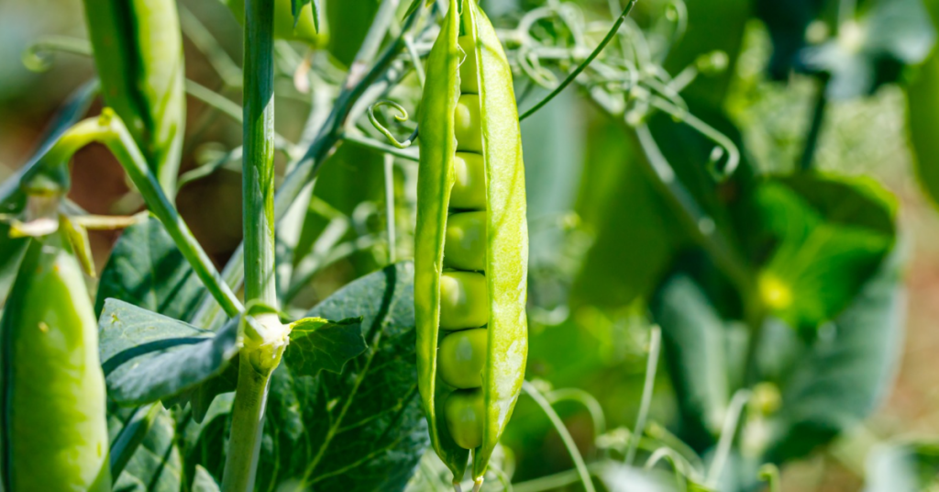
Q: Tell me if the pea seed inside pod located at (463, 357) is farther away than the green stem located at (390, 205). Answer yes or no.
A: No
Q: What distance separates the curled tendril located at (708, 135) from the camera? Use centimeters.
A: 18.7
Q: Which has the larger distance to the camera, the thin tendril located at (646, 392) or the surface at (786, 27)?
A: surface at (786, 27)
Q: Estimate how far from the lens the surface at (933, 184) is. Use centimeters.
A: 29.3
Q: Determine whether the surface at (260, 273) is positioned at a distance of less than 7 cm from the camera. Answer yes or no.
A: No
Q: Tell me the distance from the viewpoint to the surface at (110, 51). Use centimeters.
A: 17.5
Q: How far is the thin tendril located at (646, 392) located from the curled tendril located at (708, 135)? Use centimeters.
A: 4.8
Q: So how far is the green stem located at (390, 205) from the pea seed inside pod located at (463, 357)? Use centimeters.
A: 4.3
